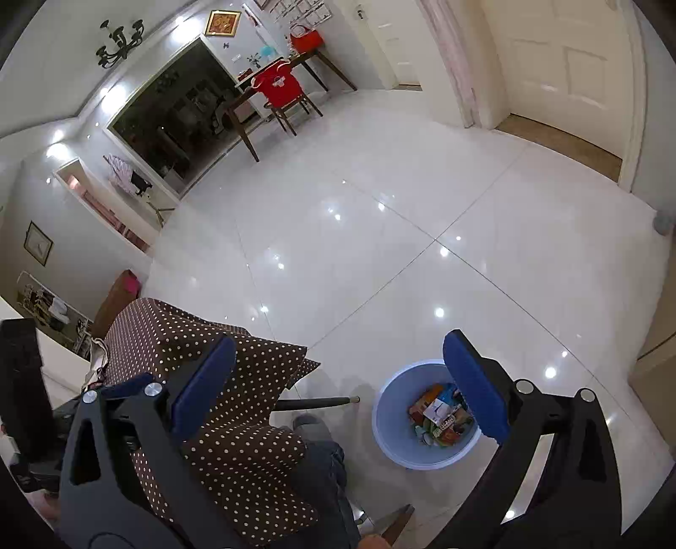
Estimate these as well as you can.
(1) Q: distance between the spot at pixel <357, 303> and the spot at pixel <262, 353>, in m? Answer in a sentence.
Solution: The straight-line distance between the spot at pixel <357, 303> and the spot at pixel <262, 353> is 0.754 m.
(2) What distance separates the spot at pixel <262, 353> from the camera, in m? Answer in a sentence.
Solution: The spot at pixel <262, 353> lies at roughly 0.330 m from the camera.
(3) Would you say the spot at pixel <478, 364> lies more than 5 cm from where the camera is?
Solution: yes
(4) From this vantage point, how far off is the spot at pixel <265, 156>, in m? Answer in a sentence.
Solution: The spot at pixel <265, 156> lies at roughly 2.727 m from the camera.
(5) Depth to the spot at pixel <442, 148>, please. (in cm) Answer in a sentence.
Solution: The range from the camera to the spot at pixel <442, 148> is 134.6 cm.
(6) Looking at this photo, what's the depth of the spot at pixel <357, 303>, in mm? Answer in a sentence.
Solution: Relative to the camera, the spot at pixel <357, 303> sits at a depth of 1062 mm.
